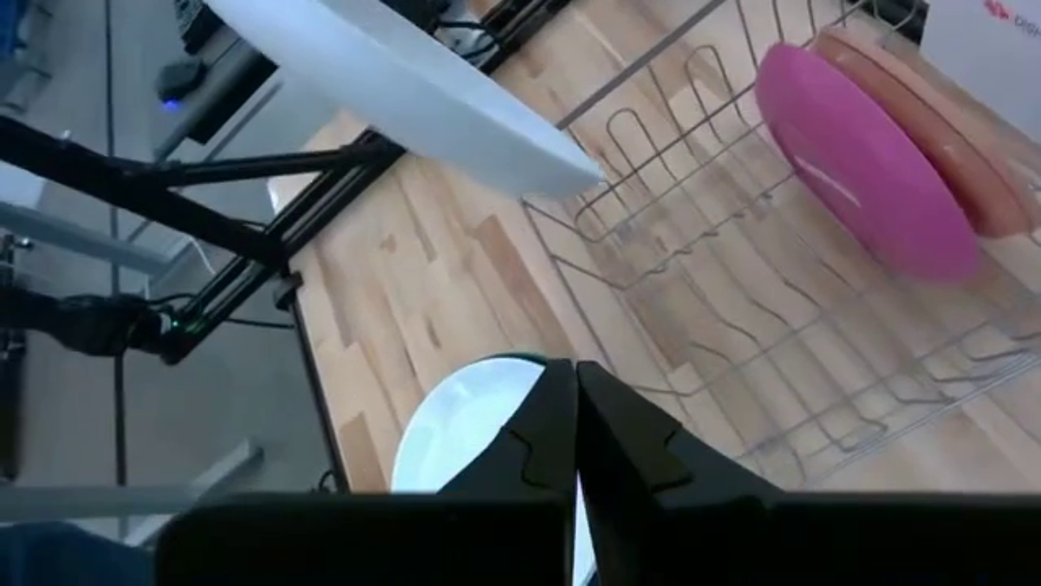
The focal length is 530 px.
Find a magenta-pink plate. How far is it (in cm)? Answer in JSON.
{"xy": [854, 155], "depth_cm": 28.4}
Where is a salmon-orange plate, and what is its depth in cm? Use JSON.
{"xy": [958, 137], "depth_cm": 27.1}
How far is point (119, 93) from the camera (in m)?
3.285
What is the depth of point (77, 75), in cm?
378.8
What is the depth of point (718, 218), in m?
0.488
